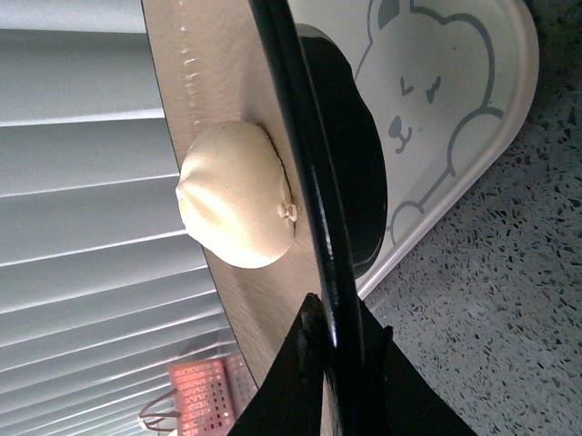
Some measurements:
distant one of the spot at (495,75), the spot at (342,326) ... The spot at (495,75).
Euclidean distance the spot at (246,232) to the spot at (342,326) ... 3.3 inches.
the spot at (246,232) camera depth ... 5.7 inches.
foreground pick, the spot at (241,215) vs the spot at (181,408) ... The spot at (241,215).
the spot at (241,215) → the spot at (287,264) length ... 1.4 inches.
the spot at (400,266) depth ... 7.6 inches.
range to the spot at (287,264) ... 6.4 inches.
